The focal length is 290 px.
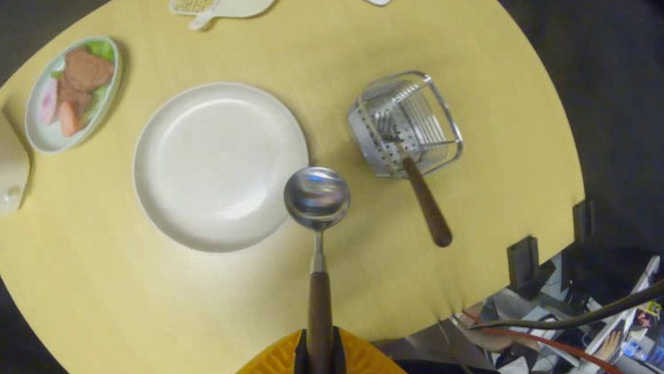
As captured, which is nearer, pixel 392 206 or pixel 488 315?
pixel 392 206

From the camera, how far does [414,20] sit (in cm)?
36.0

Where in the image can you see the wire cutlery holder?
[406,125]

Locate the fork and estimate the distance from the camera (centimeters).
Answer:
[419, 184], 22.9 centimeters

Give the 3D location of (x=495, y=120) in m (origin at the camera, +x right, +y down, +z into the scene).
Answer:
(0.238, -0.122, 0.372)

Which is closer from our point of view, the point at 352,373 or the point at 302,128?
the point at 352,373

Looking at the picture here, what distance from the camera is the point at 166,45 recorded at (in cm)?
31.8

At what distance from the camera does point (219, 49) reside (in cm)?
33.2

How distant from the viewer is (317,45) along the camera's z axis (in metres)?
0.347

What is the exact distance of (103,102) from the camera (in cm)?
28.9

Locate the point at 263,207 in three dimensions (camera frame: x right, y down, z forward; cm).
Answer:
(-8.2, 2.7, 33.9)

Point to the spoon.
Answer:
(317, 251)

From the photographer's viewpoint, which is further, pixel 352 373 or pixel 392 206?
pixel 392 206

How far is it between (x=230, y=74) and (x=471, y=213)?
1.260 ft

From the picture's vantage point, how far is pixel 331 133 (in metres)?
0.351

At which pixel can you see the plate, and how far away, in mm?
(220,165), 334 mm

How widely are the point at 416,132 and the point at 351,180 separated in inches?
4.26

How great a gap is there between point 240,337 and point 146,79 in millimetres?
443

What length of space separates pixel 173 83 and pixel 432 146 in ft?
1.149

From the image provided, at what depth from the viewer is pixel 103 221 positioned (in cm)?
32.3

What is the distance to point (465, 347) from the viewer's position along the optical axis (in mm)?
483
